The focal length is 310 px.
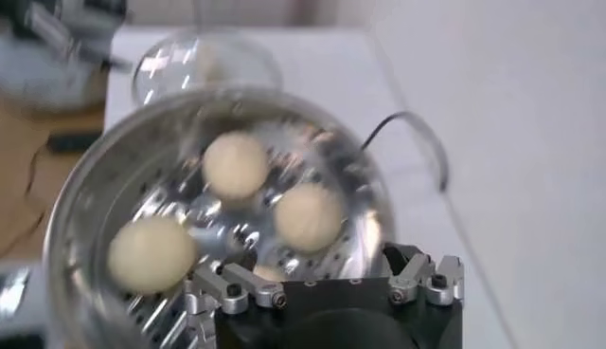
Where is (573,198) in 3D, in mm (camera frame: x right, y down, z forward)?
(314, 21, 362)

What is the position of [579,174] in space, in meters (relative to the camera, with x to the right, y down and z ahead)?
(0.312, -0.007, 0.352)

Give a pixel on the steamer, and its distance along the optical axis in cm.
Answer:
(71,222), 26.6 cm

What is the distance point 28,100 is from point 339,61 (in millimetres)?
1448

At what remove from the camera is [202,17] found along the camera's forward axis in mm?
969

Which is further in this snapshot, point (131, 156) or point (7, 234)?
point (7, 234)

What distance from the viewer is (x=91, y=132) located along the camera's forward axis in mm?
1395

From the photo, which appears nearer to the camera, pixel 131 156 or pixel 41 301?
pixel 131 156

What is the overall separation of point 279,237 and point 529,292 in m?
0.373

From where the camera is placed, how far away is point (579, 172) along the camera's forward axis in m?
0.351

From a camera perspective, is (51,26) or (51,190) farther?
(51,190)

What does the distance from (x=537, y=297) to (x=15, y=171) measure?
1.748 meters

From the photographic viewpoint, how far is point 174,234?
0.956ft

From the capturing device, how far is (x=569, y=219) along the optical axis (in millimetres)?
370

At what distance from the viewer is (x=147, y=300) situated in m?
0.295

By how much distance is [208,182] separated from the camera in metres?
0.342

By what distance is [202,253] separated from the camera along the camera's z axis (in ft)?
1.066

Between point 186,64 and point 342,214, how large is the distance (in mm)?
484
